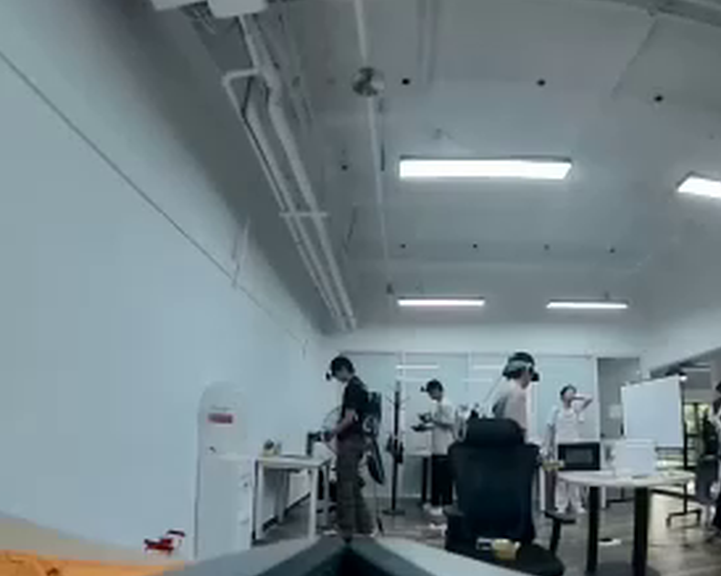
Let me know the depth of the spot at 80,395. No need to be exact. approx. 52 inches
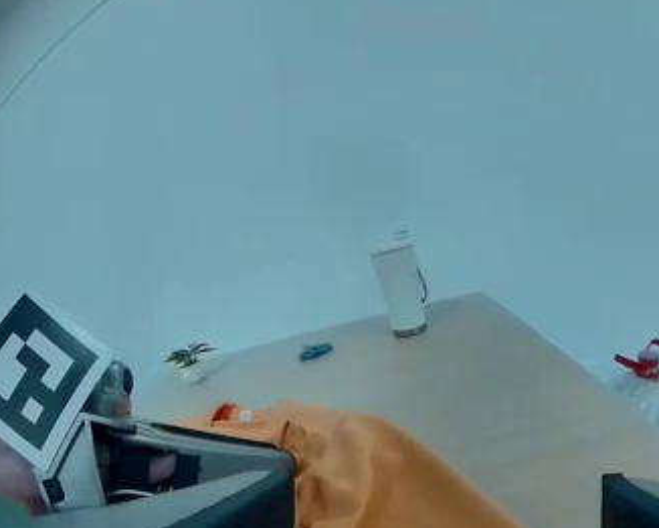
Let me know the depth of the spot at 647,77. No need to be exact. approx. 22 inches
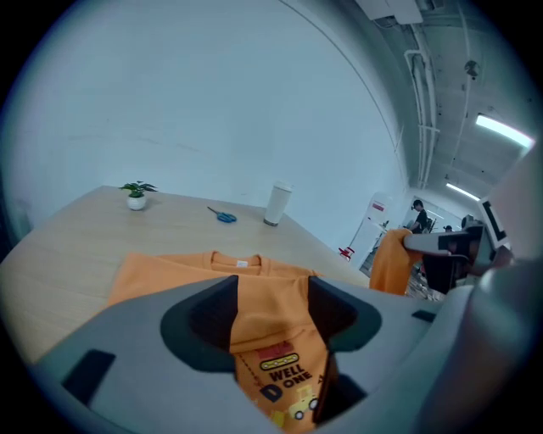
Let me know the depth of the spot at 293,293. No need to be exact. approx. 9 inches
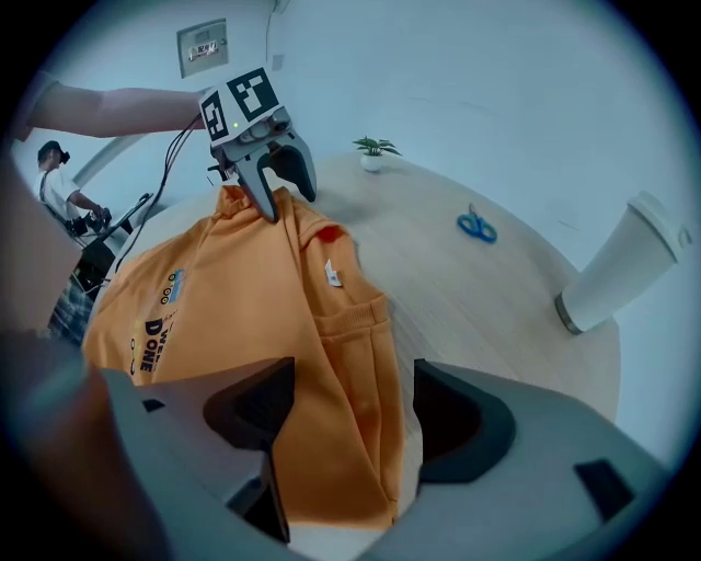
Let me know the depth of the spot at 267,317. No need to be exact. approx. 5 inches
